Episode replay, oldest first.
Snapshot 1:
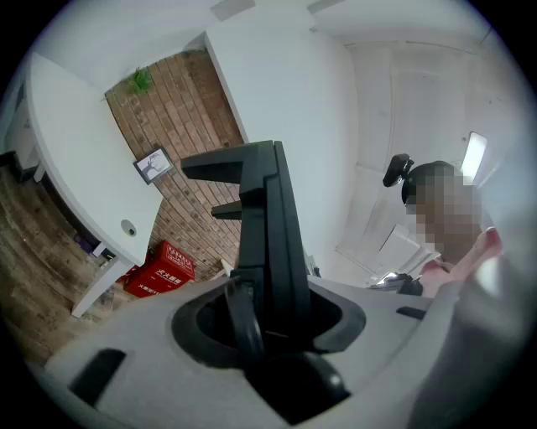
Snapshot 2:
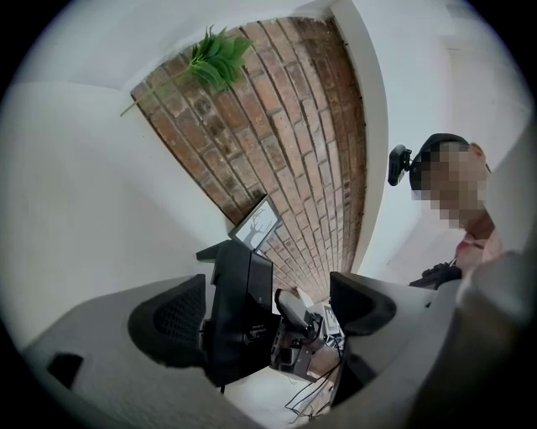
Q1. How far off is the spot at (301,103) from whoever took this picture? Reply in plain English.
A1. 0.31 m.

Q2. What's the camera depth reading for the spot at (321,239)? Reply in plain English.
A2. About 0.78 m from the camera.

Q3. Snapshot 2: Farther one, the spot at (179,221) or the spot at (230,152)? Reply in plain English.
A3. The more distant is the spot at (230,152).

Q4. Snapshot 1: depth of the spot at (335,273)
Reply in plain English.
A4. The camera is 4.08 m from the spot at (335,273).

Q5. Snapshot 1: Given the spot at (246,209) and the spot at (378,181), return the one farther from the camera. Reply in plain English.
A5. My answer is the spot at (378,181).

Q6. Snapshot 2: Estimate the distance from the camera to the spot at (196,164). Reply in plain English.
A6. It's about 0.33 m away.

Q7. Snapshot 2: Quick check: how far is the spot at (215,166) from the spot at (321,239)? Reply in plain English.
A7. Around 0.74 m.

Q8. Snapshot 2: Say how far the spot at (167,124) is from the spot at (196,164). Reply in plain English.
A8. My estimate is 0.14 m.

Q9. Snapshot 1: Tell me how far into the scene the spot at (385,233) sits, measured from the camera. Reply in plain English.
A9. Looks like 1.94 m.

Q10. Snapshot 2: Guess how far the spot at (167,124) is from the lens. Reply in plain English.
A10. Approximately 0.24 m.

